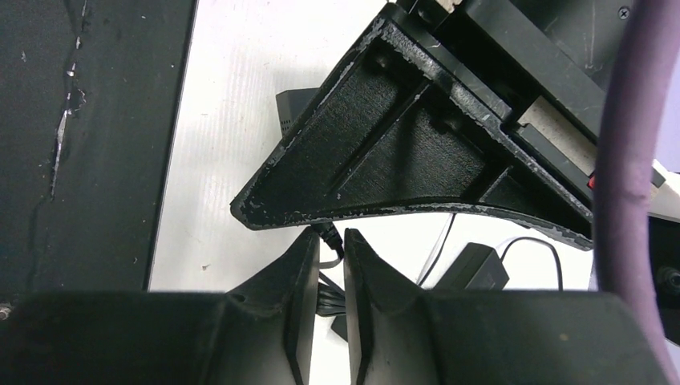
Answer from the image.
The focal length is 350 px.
the depth at the spot at (483, 21)? Measure in m.
0.090 metres or so.

What's the range from the camera to the spot at (278, 48)? Measure in m.
It's 0.288 metres away.

Which has the lower depth value, the spot at (363, 172) or the spot at (22, 238)?
the spot at (363, 172)

